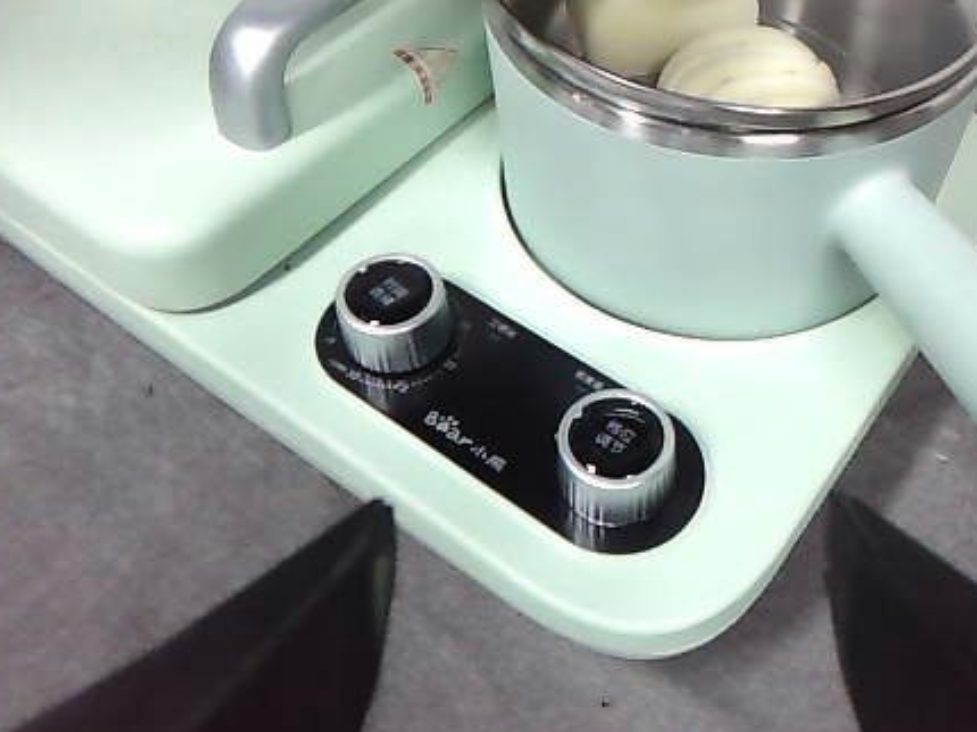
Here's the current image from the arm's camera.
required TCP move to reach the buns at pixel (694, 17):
2.8 cm right; 3.2 cm up; 24.4 cm forward
